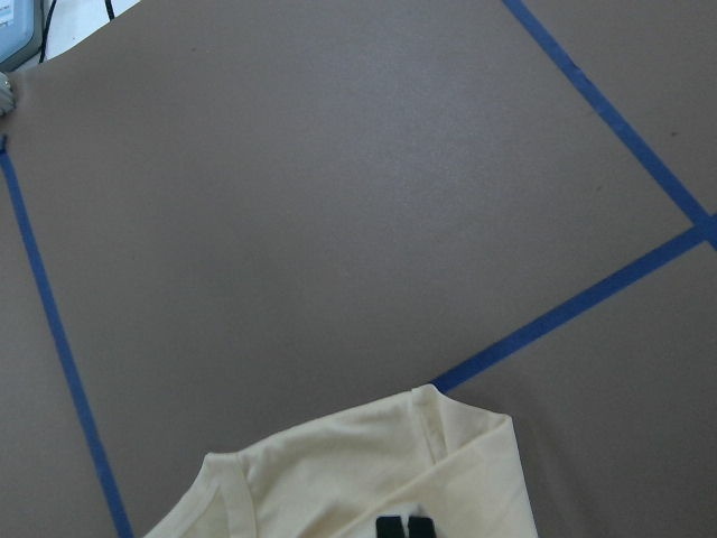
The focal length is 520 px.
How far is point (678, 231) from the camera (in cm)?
29.5
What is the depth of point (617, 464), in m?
0.272
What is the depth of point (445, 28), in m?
0.366
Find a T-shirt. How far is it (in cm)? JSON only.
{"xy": [424, 451], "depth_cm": 29.5}
